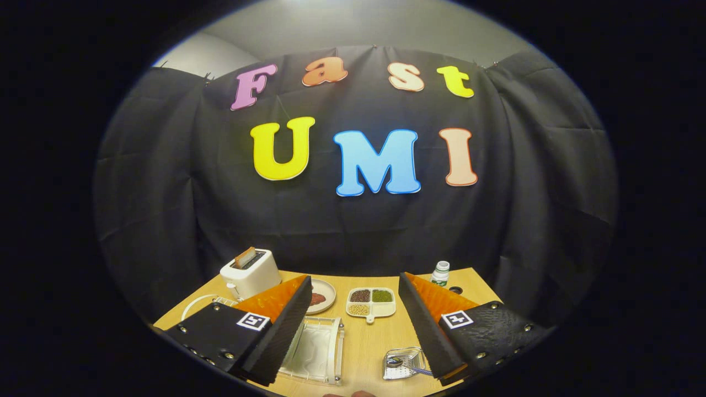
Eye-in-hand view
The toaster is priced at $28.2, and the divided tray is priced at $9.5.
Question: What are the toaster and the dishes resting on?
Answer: They are on a light wooden table.

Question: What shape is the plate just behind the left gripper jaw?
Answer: Round

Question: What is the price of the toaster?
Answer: $28.2

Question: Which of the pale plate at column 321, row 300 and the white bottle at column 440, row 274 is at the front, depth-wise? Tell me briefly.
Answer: The closer one is the white bottle.

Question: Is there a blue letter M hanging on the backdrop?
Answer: Yes, a blue letter M is on the dark backdrop.

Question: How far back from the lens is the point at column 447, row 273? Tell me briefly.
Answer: 398 mm.

